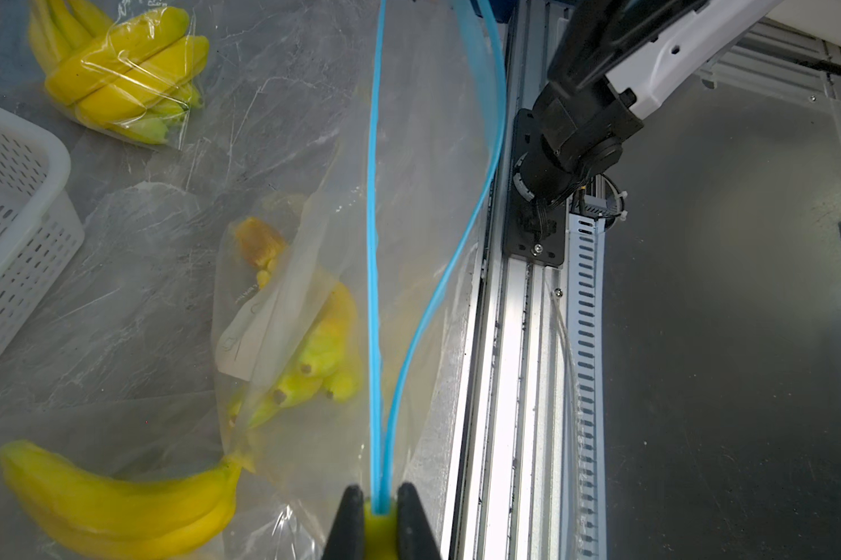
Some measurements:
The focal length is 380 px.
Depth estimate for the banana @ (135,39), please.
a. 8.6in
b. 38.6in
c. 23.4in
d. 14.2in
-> d. 14.2in
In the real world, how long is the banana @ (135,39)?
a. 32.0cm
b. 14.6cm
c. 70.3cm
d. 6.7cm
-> b. 14.6cm
